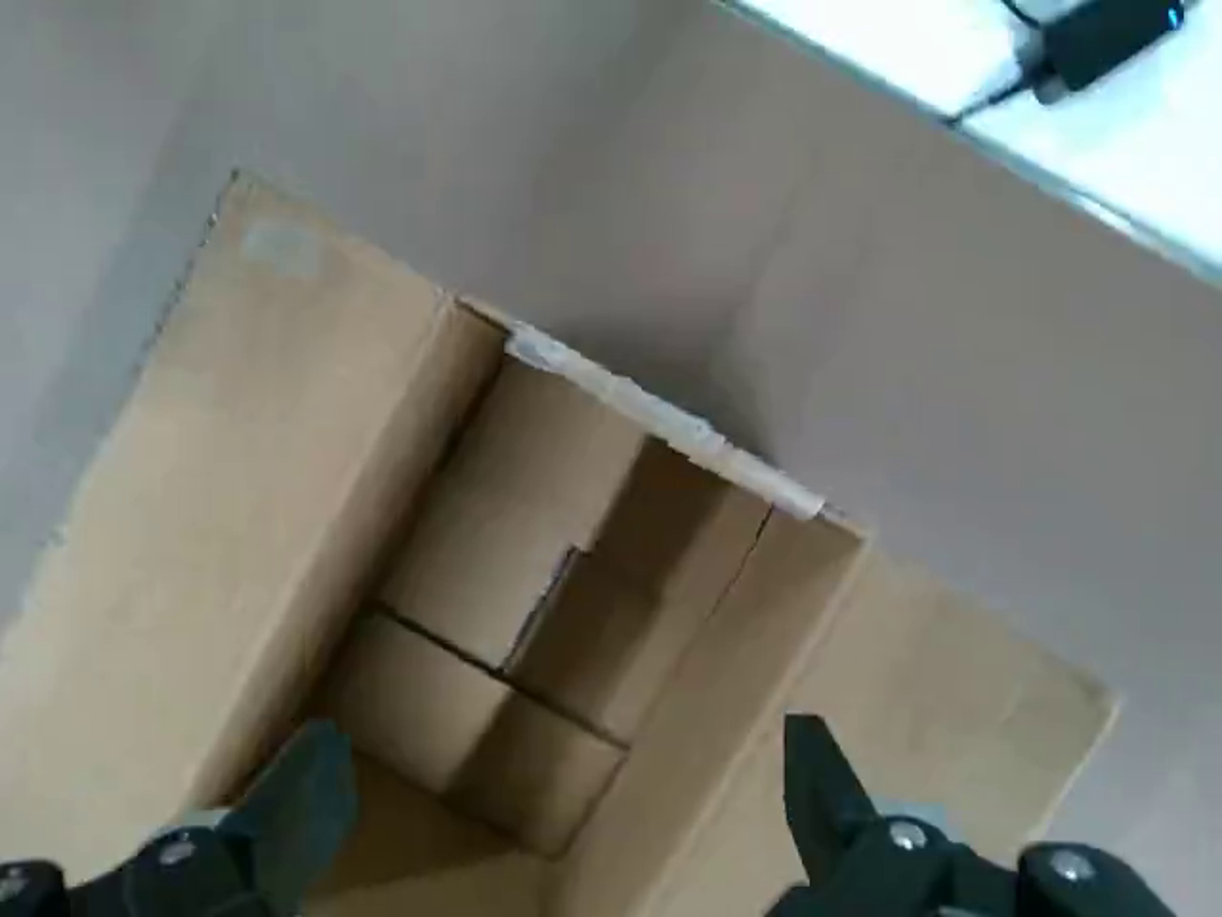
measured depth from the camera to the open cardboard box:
554 mm
